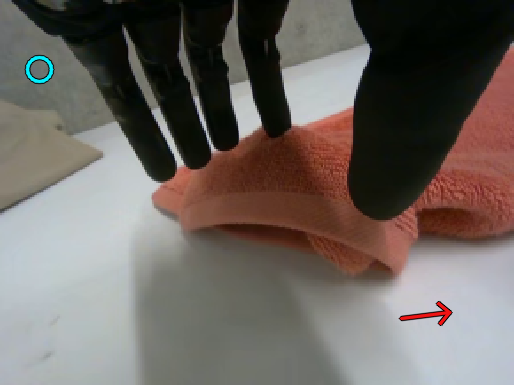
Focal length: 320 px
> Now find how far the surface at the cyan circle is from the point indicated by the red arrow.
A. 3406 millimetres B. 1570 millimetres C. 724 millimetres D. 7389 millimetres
C
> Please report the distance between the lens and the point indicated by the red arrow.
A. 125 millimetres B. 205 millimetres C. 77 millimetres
A
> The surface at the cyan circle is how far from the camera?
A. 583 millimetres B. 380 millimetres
A
